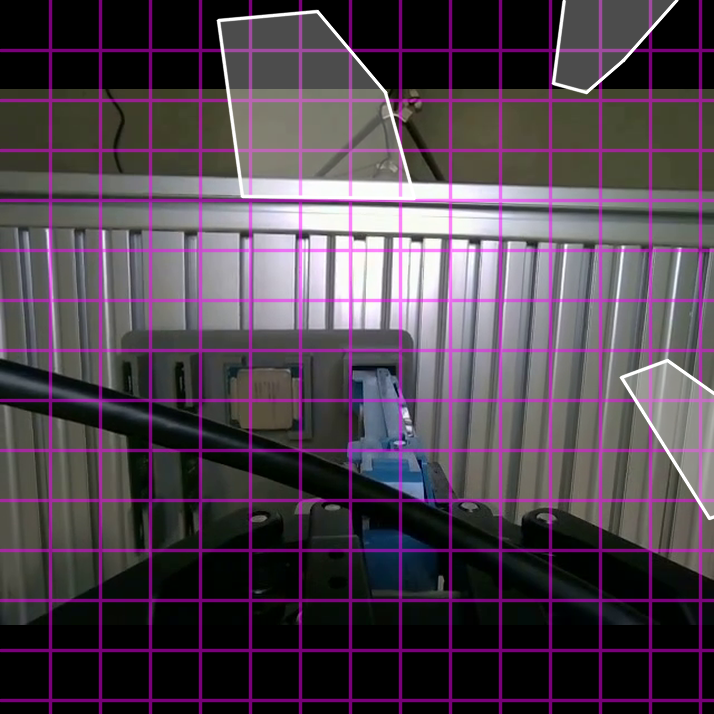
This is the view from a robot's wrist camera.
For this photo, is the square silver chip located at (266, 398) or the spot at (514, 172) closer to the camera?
square silver chip located at (266, 398)
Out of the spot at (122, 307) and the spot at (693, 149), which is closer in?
spot at (122, 307)
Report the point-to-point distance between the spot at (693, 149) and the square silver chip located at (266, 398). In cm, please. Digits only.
137.6
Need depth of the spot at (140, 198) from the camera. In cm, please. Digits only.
30.3
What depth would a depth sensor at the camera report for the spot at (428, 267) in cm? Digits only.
30.8
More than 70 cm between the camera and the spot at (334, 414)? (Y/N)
N
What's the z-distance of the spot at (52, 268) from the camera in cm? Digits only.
30.9
